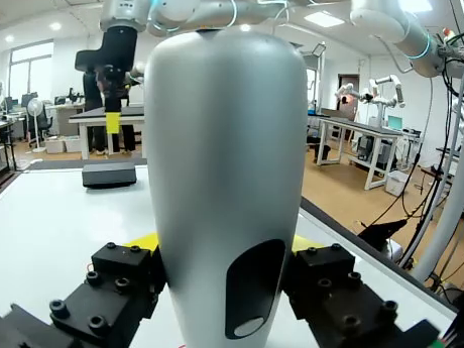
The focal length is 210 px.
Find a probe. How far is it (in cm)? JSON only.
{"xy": [225, 174], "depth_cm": 6.2}
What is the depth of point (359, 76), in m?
4.850
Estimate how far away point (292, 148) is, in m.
0.067
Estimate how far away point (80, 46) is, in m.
3.705
